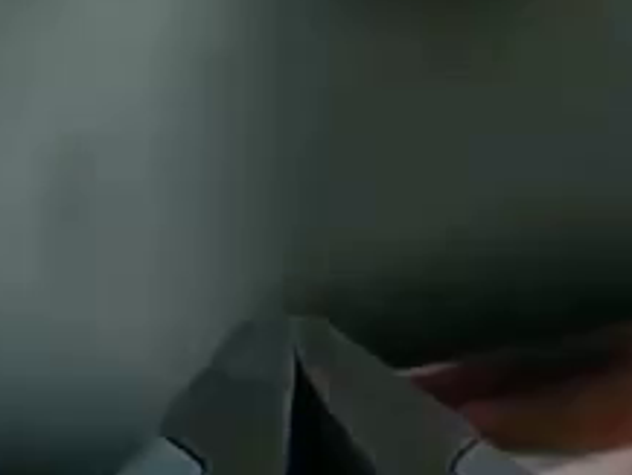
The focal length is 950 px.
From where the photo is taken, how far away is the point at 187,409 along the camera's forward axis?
79 millimetres

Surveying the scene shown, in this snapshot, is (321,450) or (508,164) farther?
(508,164)

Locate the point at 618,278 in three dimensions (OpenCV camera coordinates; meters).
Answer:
(0.071, 0.010, 0.237)

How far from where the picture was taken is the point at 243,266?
0.228m

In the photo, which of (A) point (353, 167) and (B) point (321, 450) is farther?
(A) point (353, 167)

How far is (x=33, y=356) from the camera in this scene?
0.228 meters

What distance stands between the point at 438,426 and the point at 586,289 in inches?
6.57

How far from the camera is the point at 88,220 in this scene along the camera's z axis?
0.728 feet

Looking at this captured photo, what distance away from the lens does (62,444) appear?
0.233 metres

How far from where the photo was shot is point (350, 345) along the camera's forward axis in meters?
0.097

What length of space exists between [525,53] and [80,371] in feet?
0.428

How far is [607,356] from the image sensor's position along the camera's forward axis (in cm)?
21.4

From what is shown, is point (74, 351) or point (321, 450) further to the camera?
point (74, 351)

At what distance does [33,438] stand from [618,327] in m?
0.146

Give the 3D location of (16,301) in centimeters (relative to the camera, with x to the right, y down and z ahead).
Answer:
(-7.4, 1.6, 22.4)

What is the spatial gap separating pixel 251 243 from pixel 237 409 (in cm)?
14.8

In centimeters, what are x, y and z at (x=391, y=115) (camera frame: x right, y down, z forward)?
(1.7, -2.9, 22.3)

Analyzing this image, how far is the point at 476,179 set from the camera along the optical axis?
0.229 meters

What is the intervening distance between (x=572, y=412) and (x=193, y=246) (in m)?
0.091

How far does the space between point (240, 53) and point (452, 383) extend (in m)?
0.089

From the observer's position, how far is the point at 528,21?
222 mm
